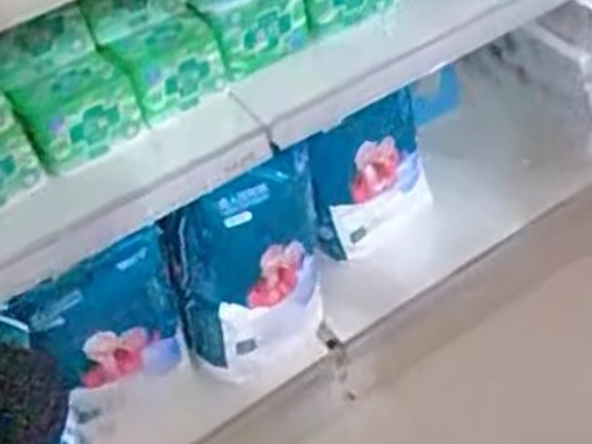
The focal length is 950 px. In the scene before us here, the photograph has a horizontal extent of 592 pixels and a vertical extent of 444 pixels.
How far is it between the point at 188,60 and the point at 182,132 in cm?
10.4

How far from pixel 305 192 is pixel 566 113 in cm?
50.8

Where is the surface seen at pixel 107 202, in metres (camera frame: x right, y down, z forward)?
(-0.259, -0.029, 1.329)

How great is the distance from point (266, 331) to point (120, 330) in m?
0.220

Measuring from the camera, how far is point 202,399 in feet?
4.982

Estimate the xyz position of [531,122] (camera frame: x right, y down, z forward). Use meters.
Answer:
(0.421, -0.178, 1.679)

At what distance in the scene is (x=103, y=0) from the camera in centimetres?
125.4

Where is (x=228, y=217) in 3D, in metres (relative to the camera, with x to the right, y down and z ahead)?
(-0.092, -0.008, 1.319)

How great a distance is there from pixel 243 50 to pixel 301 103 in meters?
0.117

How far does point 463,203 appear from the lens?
1.808 metres

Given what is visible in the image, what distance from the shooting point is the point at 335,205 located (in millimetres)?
1517

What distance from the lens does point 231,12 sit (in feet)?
4.256

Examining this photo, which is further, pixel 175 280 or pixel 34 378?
pixel 175 280

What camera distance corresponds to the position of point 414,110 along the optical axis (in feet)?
5.798

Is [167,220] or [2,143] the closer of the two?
[2,143]

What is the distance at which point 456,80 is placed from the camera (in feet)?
5.510

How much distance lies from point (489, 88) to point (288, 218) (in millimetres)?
461

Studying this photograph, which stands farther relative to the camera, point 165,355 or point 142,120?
point 165,355

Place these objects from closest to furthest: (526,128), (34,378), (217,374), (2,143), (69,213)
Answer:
(34,378), (2,143), (69,213), (217,374), (526,128)

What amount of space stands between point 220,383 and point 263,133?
43.0 cm

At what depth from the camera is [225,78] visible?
52.42 inches

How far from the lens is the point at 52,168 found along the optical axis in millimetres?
1249

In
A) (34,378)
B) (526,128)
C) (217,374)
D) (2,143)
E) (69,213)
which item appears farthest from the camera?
(526,128)
